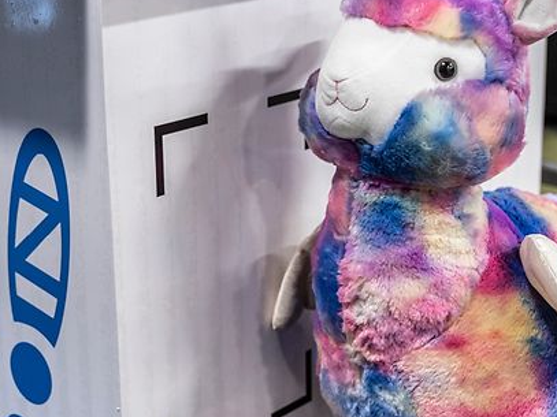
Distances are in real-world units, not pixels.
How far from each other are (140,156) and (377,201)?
19 cm

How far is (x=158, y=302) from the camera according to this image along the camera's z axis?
0.88m

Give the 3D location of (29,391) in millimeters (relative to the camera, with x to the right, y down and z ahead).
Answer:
(-225, 166, 943)

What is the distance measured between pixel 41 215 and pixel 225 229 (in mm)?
163

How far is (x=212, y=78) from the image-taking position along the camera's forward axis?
89 centimetres

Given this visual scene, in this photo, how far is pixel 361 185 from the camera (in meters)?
0.87

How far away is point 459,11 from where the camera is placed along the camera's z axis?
82cm

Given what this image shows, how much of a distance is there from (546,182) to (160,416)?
3.59ft

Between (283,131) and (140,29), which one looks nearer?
(140,29)

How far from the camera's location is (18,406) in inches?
37.7

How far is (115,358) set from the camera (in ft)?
2.83

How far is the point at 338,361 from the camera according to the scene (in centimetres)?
90

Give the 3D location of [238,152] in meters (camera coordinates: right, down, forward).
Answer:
(-0.04, -0.05, 0.94)

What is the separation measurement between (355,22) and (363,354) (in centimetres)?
27

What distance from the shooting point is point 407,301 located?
2.78ft

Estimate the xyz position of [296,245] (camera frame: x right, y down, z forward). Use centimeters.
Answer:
(2, 4, 102)

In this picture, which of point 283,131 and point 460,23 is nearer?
point 460,23

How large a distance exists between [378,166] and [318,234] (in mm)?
125

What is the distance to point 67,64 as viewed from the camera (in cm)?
82

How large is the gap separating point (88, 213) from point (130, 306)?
84 millimetres
